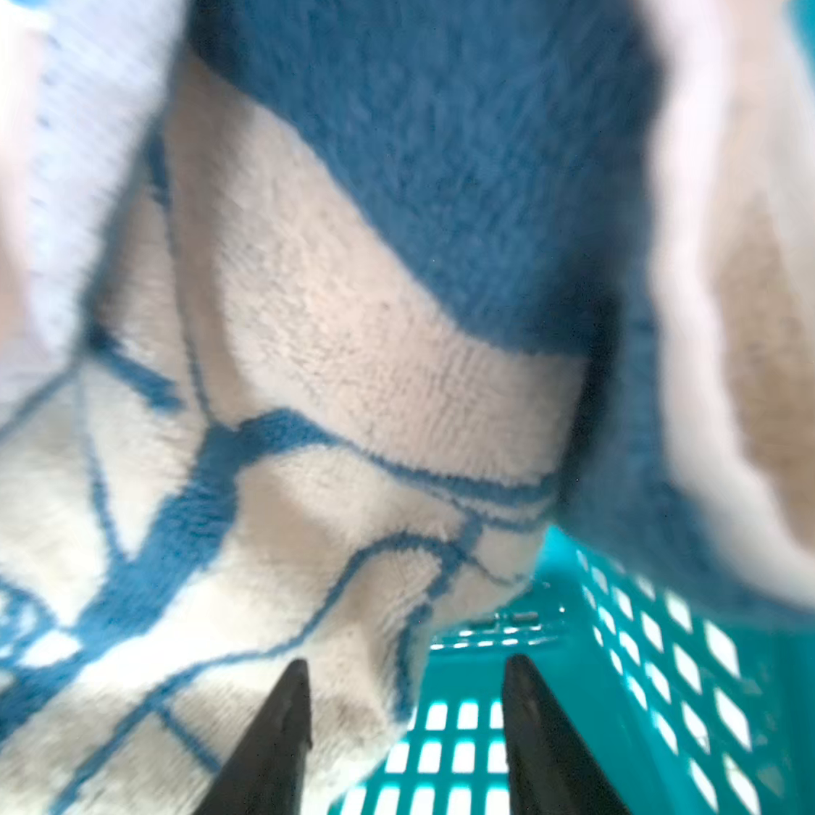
Is the basket @ (720, 716)'s pixel x-coordinate greater than half the image width?
Yes
Splitting the image down the middle, would the right piece hold less or more of the basket @ (720, 716) than the left piece?
More
Swinging the camera left or right would put the cream-and-blue towel @ (203, 285) closer to the centre of view. Which is it?
Left
